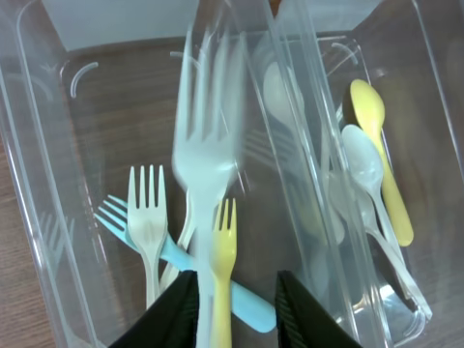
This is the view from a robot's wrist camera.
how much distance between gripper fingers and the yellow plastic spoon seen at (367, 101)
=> Approximately 24.7 centimetres
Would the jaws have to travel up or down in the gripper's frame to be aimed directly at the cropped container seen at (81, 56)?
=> Up
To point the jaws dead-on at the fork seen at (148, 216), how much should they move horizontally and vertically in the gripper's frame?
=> 6.6 centimetres left, 5.4 centimetres down
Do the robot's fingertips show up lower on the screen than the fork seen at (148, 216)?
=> Yes
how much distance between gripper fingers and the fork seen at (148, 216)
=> Approximately 14.6 centimetres
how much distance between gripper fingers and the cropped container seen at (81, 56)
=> Approximately 21.5 centimetres
